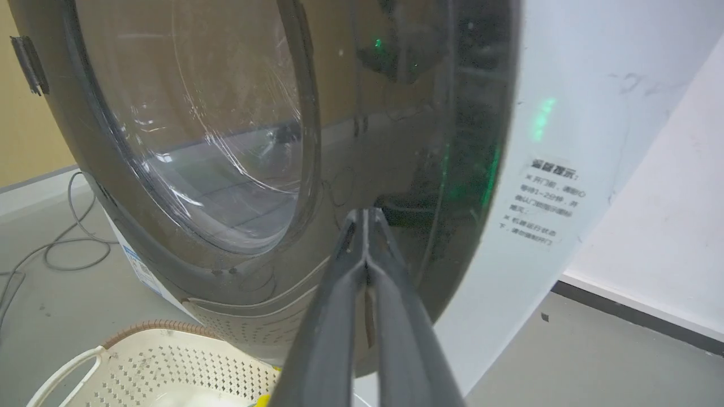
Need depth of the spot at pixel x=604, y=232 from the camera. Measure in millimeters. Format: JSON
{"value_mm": 608}
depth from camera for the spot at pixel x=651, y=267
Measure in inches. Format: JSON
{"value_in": 23.6}
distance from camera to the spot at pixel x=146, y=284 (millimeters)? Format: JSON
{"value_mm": 588}
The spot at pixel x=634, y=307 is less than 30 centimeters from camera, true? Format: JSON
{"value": false}
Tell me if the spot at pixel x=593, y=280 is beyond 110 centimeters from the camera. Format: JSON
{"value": false}
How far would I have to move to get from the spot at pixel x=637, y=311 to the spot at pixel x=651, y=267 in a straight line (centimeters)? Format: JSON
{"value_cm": 13.5}
